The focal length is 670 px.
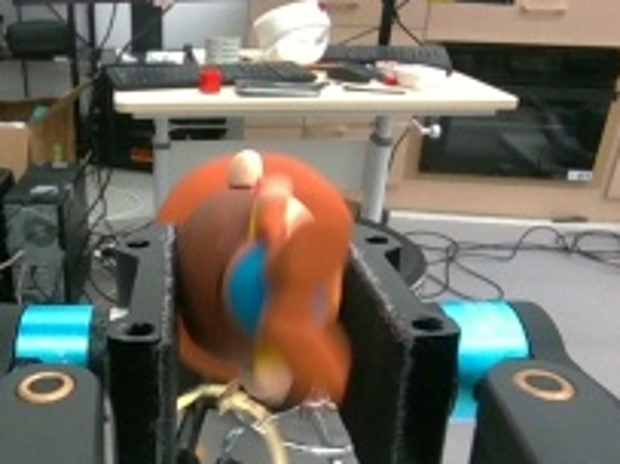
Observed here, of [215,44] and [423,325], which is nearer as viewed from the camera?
[423,325]

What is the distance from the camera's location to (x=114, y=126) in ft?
8.652

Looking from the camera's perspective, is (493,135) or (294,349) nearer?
(294,349)

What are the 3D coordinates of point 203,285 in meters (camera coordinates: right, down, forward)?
(-0.017, 0.008, 0.102)

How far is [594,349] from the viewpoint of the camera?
5.924ft

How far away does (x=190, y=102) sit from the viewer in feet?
4.020

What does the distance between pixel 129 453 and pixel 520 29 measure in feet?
7.895

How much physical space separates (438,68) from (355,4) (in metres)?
0.765

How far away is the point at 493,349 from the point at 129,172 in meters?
2.726

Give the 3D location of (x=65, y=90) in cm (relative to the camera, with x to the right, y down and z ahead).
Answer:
(-107.2, -62.8, 279.6)

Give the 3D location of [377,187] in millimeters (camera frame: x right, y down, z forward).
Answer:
(164, -115, 1805)

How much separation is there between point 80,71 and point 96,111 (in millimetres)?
191

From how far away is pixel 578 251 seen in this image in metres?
2.349

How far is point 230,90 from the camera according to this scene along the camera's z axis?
1.318m

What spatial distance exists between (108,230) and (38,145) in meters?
0.474

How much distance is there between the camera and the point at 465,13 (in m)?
2.263

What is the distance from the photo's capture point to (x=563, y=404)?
2.69 inches

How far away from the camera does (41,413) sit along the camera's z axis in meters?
0.059

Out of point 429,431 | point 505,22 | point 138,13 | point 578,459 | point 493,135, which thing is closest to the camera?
point 578,459

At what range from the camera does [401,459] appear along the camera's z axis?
0.083 meters

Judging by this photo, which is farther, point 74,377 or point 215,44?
point 215,44

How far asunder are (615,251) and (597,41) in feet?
2.203

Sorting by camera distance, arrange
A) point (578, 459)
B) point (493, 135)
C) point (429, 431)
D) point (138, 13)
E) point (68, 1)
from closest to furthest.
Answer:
point (578, 459) → point (429, 431) → point (68, 1) → point (138, 13) → point (493, 135)
